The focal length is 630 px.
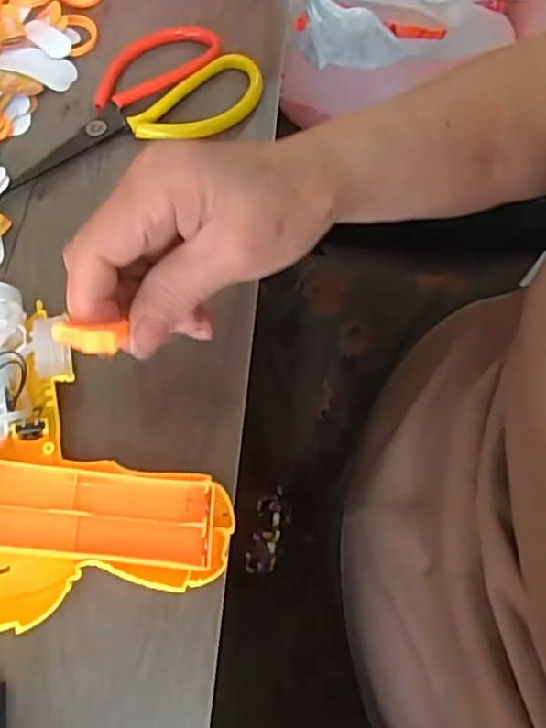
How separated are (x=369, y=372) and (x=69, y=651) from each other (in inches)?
10.08

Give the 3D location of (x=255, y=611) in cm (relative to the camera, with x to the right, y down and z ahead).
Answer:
(-1.7, 16.5, 46.6)

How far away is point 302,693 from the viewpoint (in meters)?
0.389

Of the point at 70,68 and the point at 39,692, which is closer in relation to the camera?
the point at 39,692

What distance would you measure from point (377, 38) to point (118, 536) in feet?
1.386

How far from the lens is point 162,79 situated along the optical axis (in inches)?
14.03

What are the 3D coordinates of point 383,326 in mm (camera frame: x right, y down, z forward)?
(73, -31, 449)

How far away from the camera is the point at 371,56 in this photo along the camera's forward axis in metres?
0.491

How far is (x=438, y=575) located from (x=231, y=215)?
191mm

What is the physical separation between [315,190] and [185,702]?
7.86 inches

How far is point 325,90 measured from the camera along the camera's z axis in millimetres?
608

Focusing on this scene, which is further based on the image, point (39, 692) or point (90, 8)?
point (90, 8)

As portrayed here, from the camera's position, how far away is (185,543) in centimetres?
26.2

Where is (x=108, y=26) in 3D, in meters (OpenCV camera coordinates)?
(-0.111, -0.228, 0.380)

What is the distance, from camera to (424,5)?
1.707 feet

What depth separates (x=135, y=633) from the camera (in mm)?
265

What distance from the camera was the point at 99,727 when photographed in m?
0.251

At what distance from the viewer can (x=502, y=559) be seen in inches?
10.98

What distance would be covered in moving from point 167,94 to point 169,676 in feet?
0.987

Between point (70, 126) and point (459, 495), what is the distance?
289 mm
